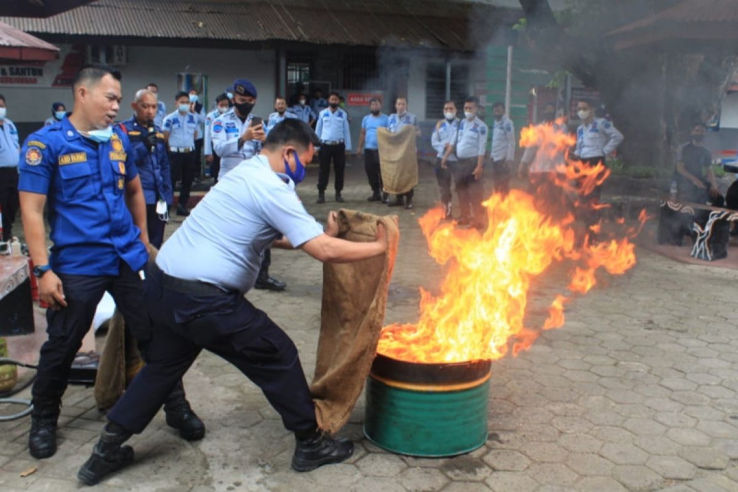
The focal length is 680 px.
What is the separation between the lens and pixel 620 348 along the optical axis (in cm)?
544

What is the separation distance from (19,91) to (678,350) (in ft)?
51.7

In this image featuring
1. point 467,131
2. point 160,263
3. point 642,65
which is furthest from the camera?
point 642,65

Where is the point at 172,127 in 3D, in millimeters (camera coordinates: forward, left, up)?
(12016, 3492, 2104)

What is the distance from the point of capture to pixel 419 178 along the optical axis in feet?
57.3

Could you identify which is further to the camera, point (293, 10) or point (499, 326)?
point (293, 10)

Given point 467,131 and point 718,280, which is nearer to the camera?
point 718,280

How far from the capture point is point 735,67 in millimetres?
12289

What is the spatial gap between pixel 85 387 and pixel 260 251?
2.02m

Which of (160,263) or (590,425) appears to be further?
(590,425)

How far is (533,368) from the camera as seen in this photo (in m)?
5.00

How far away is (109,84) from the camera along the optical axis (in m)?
3.55

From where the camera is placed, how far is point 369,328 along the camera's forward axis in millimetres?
3408

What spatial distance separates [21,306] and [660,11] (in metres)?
9.49

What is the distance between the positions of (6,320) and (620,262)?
6894 millimetres

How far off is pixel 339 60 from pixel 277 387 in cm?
1634

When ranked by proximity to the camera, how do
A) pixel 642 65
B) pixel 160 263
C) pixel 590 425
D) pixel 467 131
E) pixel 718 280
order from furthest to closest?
pixel 642 65
pixel 467 131
pixel 718 280
pixel 590 425
pixel 160 263

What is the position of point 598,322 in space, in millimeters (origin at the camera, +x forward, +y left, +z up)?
(6133, -2084, -695)

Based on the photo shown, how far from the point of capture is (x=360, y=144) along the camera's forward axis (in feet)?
43.0

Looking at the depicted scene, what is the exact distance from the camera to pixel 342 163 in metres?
12.8

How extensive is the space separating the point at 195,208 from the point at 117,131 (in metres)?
0.82

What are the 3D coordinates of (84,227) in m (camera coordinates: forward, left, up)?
(3.55, 1.49, 0.10)

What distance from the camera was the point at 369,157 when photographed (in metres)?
12.9
